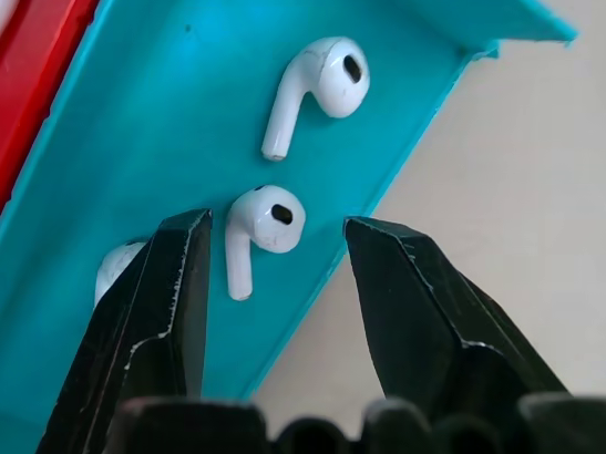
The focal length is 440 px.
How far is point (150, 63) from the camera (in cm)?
10.9
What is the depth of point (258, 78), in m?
0.113
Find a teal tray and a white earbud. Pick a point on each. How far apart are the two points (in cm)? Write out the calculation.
Teal tray: at (152, 132), depth ≈ 10.3 cm
White earbud: at (268, 217), depth ≈ 10.5 cm
Gap across the image ≈ 3.4 cm
Depth gap = 10.5 - 10.3 = 0.2 cm
Total distance = sqrt(gap across the image^2 + depth gap^2) = sqrt(3.4^2 + 0.2^2) = 3.4 cm
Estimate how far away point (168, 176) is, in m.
0.107
